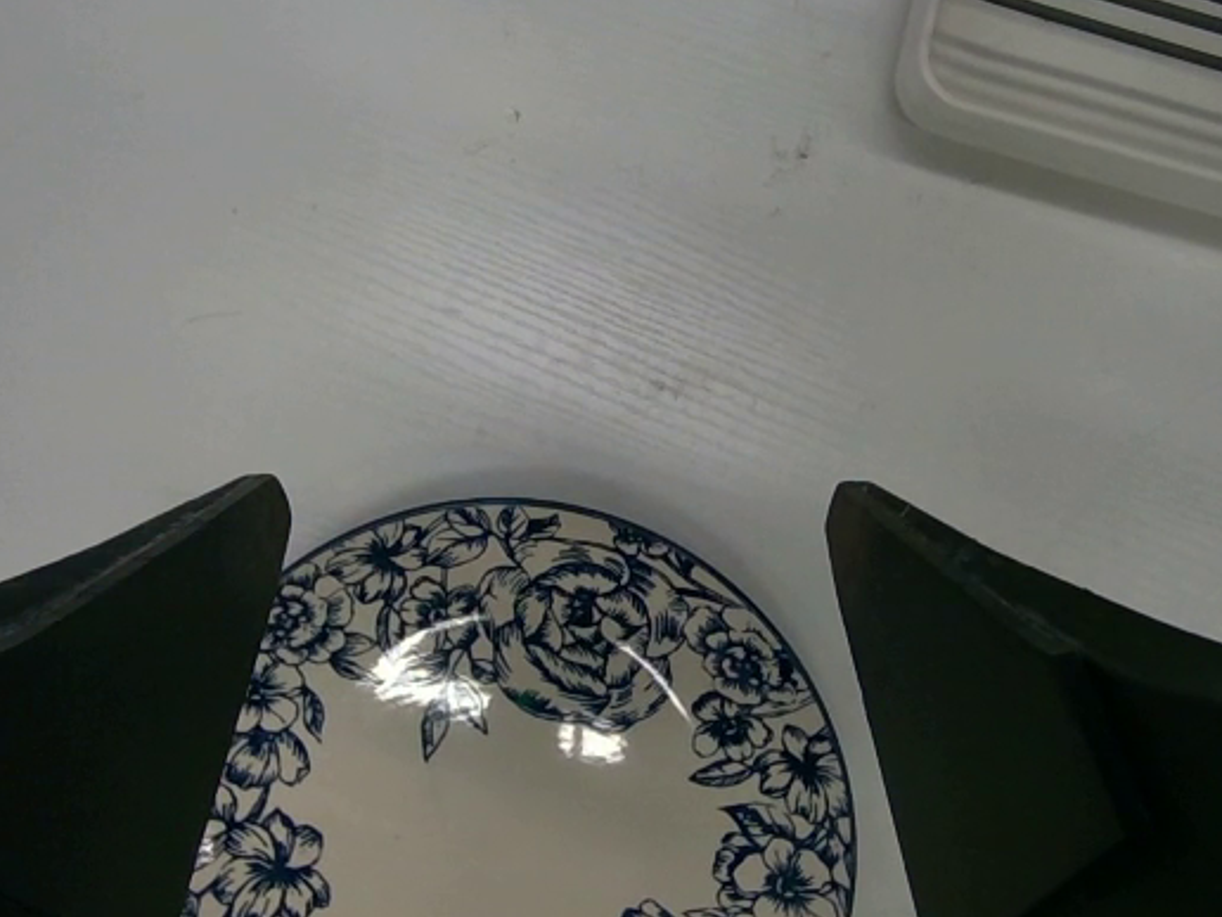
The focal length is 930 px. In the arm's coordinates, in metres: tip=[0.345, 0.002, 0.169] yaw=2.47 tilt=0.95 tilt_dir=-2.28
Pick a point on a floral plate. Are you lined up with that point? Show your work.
Floral plate: at (557, 759)
Going straight down, the gripper lands at: (556, 473)
Gap right in the image: about 0.001 m
Gap up in the image: about -0.090 m
Image right, in the arm's axes = (cos(yaw), sin(yaw)) = (cos(2.47), sin(2.47)) = (-0.783, 0.622)
Image up, in the arm's axes = (-sin(yaw), cos(yaw)) = (-0.622, -0.783)
Move = gap right * image right + gap up * image up = 0.001 * (-0.783, 0.622) + (-0.090) * (-0.622, -0.783) = (0.055, 0.071) m
New position = tip + move = (0.345, 0.002) + (0.055, 0.071) = (0.400, 0.073) m
Distance to move = sqrt(0.055^2 + 0.071^2) = 0.090 m
Lined up (within 0.02 m)? 0.090 >= 0.02, so no
